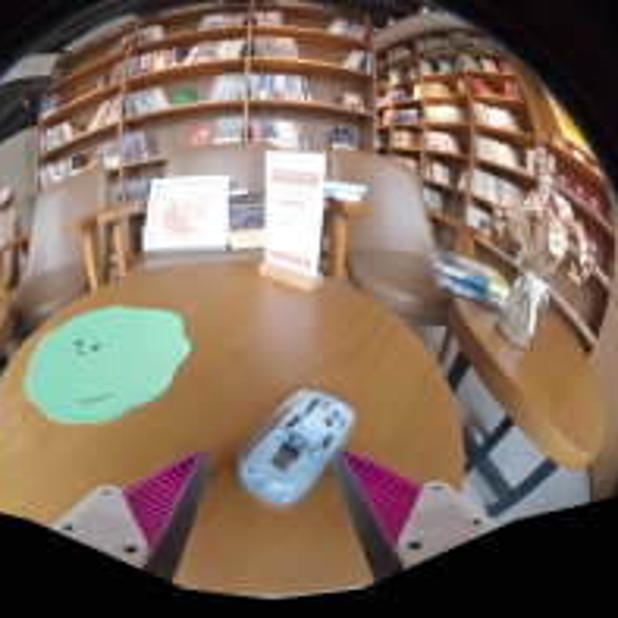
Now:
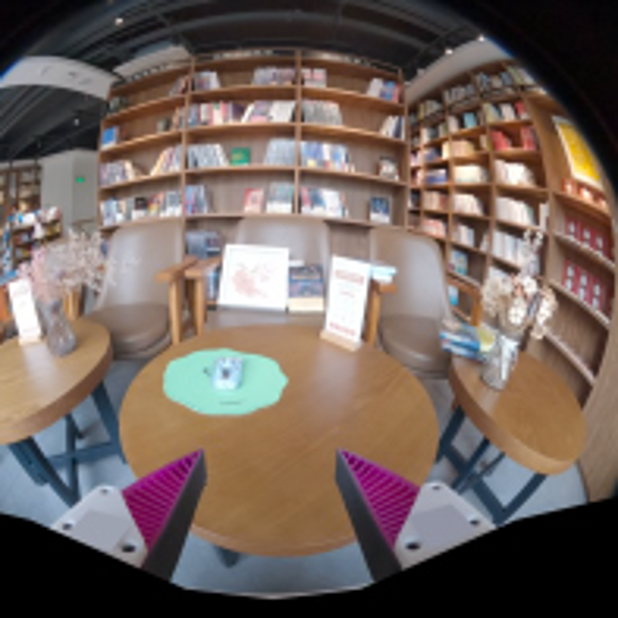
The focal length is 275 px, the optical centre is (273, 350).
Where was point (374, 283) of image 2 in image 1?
[338, 204]
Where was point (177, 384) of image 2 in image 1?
[40, 371]
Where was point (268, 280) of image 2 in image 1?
[204, 215]
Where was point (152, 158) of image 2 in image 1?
[90, 115]
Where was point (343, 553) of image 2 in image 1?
[319, 558]
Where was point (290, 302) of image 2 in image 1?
[232, 238]
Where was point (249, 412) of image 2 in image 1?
[116, 417]
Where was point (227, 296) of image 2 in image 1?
[155, 239]
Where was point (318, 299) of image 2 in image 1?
[267, 231]
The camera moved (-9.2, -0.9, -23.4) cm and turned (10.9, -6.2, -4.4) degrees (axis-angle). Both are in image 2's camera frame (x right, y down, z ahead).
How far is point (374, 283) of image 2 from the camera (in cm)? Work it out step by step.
Match in image 1: (338, 204)
Lens distortion: too large to triangulate
Depth by eye: about 91.9 cm
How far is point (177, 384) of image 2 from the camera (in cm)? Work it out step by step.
Match in image 1: (40, 371)
Lens distortion: too large to triangulate
Depth by eye: about 52.0 cm
